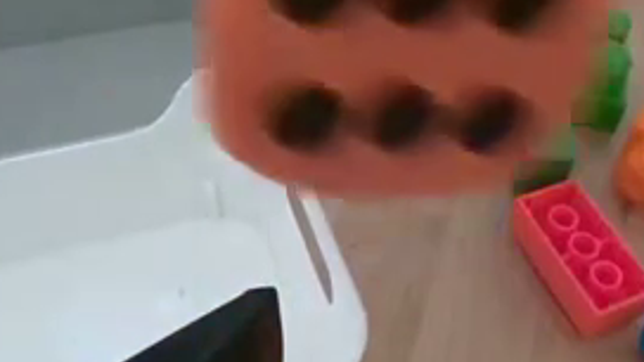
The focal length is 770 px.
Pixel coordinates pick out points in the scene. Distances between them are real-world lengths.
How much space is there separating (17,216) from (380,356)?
0.473 ft

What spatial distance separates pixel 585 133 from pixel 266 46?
29.2 cm

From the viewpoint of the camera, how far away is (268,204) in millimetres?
304

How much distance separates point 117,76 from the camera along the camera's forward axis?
1.304 ft

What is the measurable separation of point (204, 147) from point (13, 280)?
0.088 meters

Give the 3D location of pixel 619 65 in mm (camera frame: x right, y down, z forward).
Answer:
(150, -59, 372)

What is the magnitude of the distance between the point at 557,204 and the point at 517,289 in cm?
4.3

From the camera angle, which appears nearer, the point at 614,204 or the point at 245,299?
the point at 245,299

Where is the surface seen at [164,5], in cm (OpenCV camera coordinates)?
(-8.1, -9.2, 41.7)

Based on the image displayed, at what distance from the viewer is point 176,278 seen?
0.314 m

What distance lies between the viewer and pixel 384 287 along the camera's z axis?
0.320 meters

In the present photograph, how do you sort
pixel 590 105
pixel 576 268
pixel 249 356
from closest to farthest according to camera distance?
pixel 249 356 → pixel 576 268 → pixel 590 105

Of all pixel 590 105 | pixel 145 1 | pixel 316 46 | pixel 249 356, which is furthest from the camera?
pixel 145 1

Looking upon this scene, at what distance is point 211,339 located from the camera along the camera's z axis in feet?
0.295

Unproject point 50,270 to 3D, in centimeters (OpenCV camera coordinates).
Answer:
(-10.2, 3.4, 31.0)

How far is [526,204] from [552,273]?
3.3 cm

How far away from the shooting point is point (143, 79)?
0.397m

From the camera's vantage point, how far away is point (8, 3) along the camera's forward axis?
15.37 inches

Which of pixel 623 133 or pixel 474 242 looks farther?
pixel 623 133

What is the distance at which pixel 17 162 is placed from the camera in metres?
0.286

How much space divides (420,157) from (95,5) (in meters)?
0.305

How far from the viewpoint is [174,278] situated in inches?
12.37

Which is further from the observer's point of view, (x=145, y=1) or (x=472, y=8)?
(x=145, y=1)
